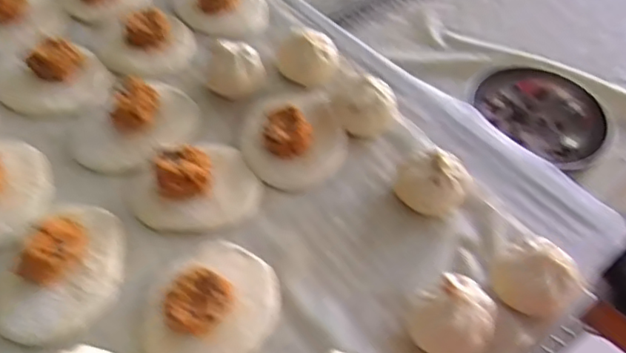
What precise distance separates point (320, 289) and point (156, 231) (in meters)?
0.133

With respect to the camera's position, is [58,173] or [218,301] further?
[58,173]

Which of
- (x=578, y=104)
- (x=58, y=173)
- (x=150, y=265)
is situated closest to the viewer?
(x=150, y=265)

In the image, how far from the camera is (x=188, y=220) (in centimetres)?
44.9

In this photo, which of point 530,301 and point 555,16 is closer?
point 530,301

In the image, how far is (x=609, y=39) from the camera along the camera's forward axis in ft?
2.401

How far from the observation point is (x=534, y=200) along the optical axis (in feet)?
1.606

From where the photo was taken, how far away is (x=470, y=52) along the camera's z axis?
0.700m

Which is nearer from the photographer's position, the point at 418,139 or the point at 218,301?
the point at 218,301

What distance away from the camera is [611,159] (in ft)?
2.026

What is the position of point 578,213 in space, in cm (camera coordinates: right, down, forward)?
(22.7, 3.2, 48.1)

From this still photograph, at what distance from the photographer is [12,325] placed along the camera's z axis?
15.10 inches

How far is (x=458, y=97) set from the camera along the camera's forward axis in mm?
577

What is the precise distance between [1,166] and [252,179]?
190 millimetres

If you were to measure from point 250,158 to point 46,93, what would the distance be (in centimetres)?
19.1

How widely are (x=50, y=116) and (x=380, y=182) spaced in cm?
29.3

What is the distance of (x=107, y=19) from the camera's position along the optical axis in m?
0.586

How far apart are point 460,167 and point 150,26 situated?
12.52 inches

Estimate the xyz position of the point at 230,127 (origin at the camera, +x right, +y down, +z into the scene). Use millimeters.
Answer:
(-73, -43, 513)

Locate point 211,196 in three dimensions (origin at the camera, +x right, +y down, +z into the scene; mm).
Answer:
(-81, 16, 461)

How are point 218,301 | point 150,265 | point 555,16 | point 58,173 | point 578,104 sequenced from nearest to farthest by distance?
point 218,301 → point 150,265 → point 58,173 → point 578,104 → point 555,16

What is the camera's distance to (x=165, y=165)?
44.1cm

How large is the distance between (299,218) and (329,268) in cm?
4.9
